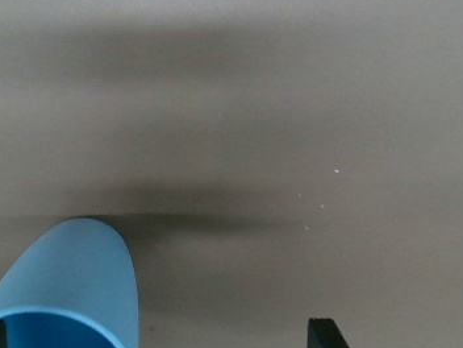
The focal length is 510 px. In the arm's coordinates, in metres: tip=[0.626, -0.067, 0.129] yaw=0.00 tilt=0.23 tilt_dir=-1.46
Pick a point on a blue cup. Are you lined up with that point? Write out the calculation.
Blue cup: at (65, 301)
Spot straight below the gripper: (165, 168)
Error right in the image ≈ -0.042 m
Error up in the image ≈ -0.024 m
Image right, in the arm's axes = (cos(yaw), sin(yaw)) = (cos(0.00), sin(0.00)) = (1.000, 0.000)
Image up, in the arm's axes = (-sin(yaw), cos(yaw)) = (0.000, 1.000)
Move = error right × image right + error up × image up = -0.042 × (1.000, 0.000) + (-0.024) × (0.000, 1.000) = (-0.042, -0.024) m
Goal = tip + move = (0.626, -0.067) + (-0.042, -0.024) = (0.584, -0.091) m
Distance to move = √((-0.042)² + (-0.024)²) = 0.048 m
Lined up (within 0.02 m)? 0.048 ≥ 0.02, so no
